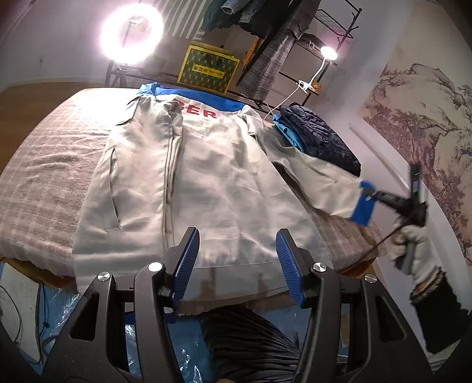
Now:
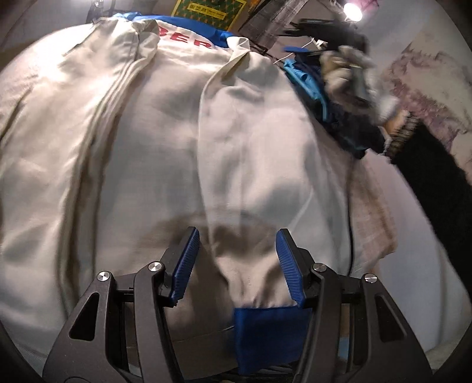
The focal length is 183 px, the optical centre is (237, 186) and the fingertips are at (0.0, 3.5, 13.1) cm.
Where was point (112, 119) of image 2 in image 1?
[172, 175]
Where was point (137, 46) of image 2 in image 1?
[172, 127]
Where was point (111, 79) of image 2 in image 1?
[163, 150]
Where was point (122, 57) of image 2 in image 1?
[165, 134]
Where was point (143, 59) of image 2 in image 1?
[178, 136]
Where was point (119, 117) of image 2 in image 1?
[175, 173]
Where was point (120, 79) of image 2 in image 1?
[170, 151]
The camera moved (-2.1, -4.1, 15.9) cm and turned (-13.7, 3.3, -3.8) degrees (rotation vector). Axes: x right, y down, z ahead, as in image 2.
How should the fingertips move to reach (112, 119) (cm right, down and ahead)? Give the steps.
Match in image 1: (172, 175)
Lens distortion: too large to triangulate
Depth by eye ≈ 11.4 cm
Right of the camera ≈ -10.0 cm
Down from the camera ≈ -5.4 cm
Offset = (right, down, depth) - fingertips = (-10.0, -5.4, 11.4) - (0.0, 3.5, 13.1) = (-10.0, -8.9, -1.7) cm
Would closing now pinch that exact spot? no
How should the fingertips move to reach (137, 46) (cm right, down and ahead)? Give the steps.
Match in image 1: (172, 127)
Lens distortion: too large to triangulate
Depth by eye ≈ 15.7 cm
Right of the camera ≈ -13.0 cm
Down from the camera ≈ -18.1 cm
Offset = (right, down, depth) - fingertips = (-13.0, -18.1, 15.7) - (0.0, 3.5, 13.1) = (-13.0, -21.6, 2.6) cm
Would closing now pinch that exact spot? no
